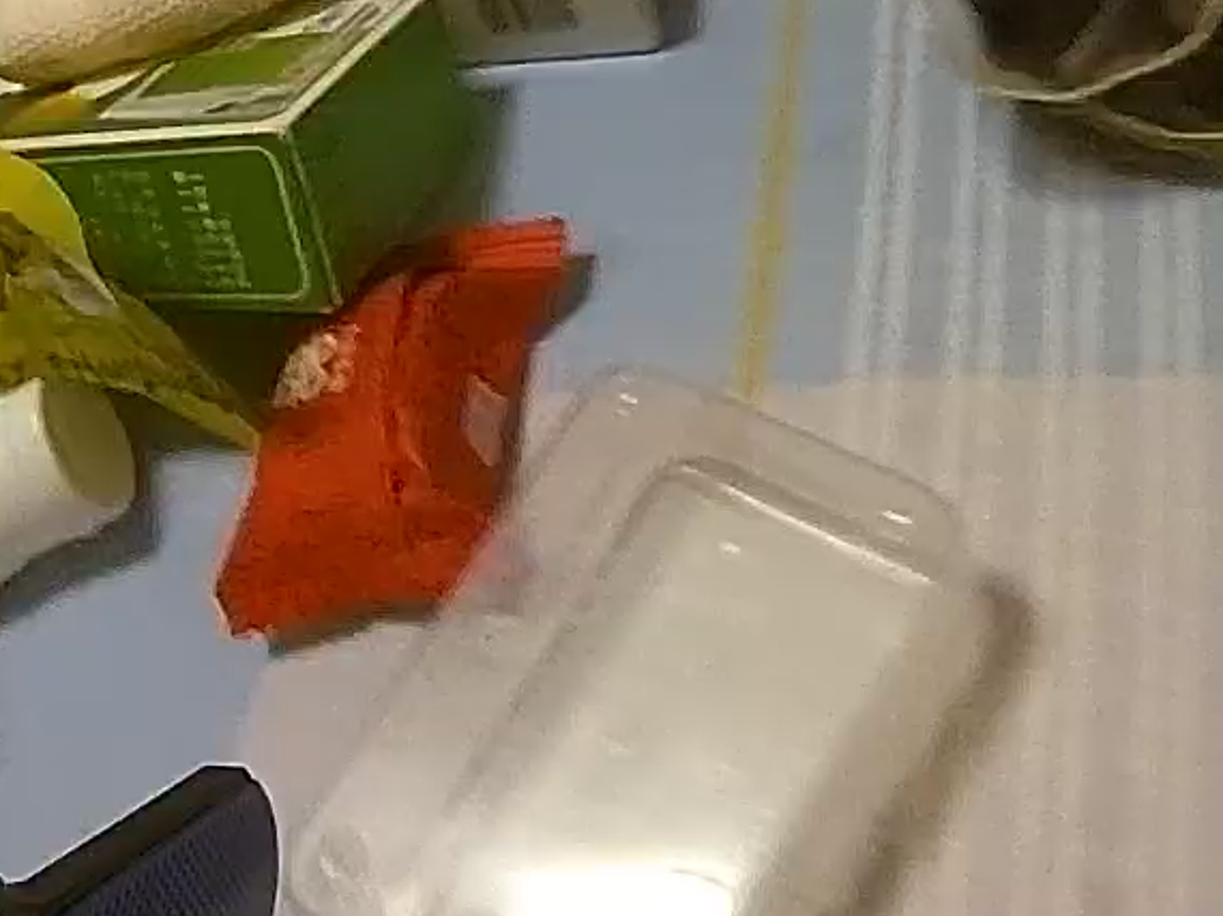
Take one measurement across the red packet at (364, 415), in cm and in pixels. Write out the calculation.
Real size ≈ 3.6 cm
Edge pixels: (277, 389), (507, 460)
Apparent size = sqrt((507 - 277)^2 + (460 - 389)^2) = 241 px
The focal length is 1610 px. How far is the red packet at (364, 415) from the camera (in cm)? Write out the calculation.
Distance from the camera = focal length * real size / apparent size = 1610 * 3.6 / 241 = 24.0 cm
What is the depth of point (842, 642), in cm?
21.8
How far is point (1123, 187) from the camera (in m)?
0.24
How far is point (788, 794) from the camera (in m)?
0.21
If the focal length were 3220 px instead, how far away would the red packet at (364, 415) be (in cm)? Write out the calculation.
Distance from the camera = focal length * real size / apparent size = 3220 * 3.6 / 241 = 48.1 cm
